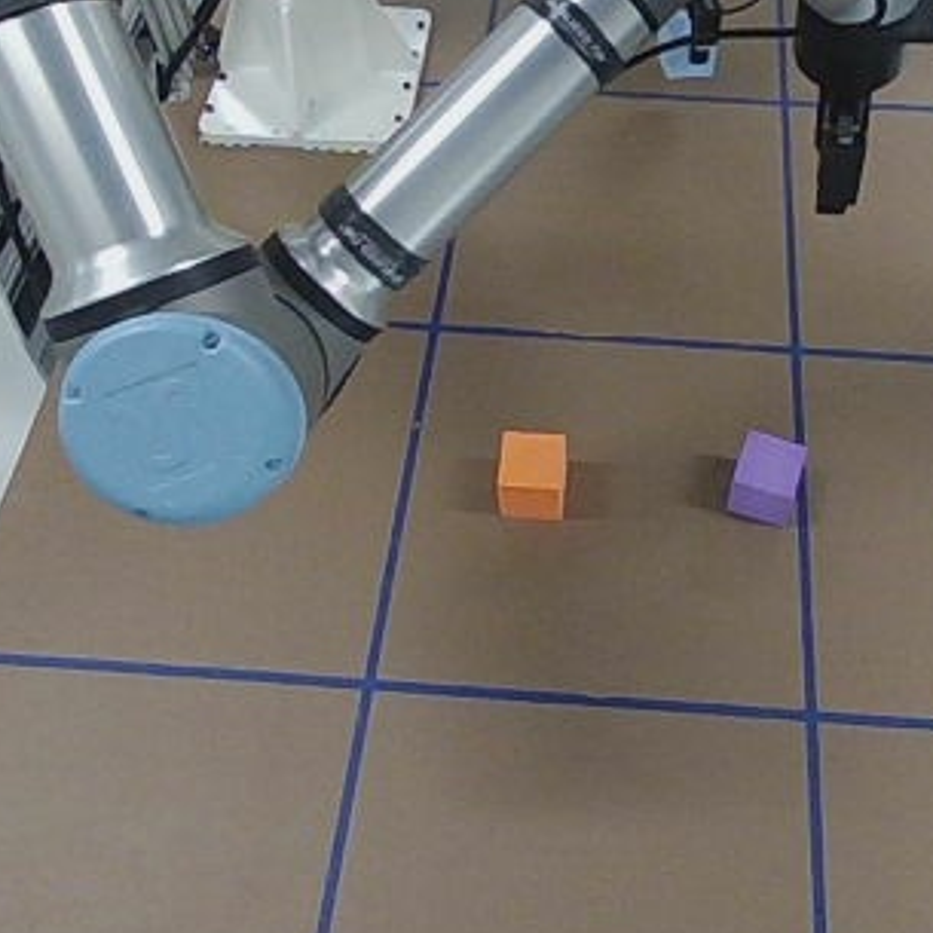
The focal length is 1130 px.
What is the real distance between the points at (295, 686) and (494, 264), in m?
0.520
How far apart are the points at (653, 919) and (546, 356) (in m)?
0.565
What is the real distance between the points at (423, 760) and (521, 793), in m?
0.091
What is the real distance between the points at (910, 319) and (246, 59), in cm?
89.4
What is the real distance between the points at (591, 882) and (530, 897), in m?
0.051
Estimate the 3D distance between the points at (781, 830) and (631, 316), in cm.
55.6
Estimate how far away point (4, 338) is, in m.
1.460
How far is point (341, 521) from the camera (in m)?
1.115
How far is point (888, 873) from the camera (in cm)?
93.0
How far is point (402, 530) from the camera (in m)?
1.111
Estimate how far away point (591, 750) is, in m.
0.983
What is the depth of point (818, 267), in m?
1.301
